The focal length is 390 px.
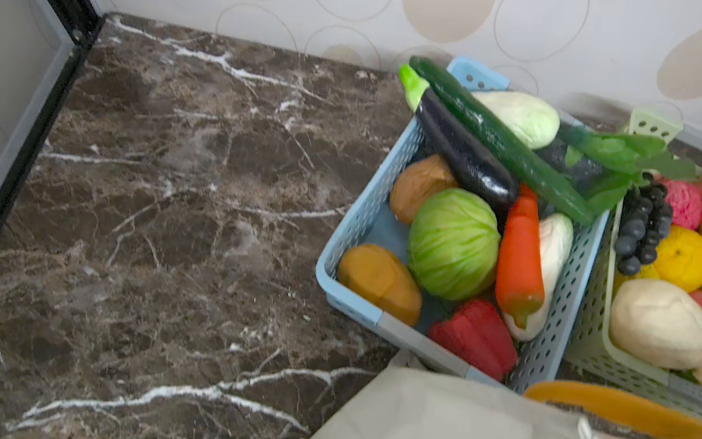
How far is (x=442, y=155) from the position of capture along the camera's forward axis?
382 millimetres

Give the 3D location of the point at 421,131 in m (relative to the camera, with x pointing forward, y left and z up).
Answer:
(0.430, -0.078, 0.086)

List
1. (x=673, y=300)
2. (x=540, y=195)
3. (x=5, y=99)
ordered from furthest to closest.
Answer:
(x=5, y=99) > (x=540, y=195) > (x=673, y=300)

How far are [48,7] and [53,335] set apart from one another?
1.229 ft

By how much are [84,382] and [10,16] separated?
0.382 m

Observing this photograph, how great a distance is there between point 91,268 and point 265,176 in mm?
182

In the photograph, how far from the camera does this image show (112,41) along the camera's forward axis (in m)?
0.517

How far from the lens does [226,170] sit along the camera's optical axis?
0.451 meters

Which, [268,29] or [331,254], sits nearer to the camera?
[331,254]

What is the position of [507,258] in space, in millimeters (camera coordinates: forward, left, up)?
(332, -139, -33)

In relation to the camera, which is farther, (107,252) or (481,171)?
(107,252)

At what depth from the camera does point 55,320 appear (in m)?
0.368

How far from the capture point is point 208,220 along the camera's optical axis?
423mm

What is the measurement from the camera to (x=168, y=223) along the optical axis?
0.418 metres

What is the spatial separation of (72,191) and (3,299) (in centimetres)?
11.0

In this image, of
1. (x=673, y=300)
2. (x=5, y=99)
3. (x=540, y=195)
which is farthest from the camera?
(x=5, y=99)

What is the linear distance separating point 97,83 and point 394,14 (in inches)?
13.56

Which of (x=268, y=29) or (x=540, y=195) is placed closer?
(x=540, y=195)

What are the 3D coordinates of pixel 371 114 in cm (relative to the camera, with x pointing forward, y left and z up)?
(50.2, -2.8, 11.8)

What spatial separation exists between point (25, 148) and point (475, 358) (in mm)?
532

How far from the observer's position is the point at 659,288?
0.980ft

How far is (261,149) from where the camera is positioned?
0.466 metres

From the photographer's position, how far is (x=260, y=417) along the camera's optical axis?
1.116 ft
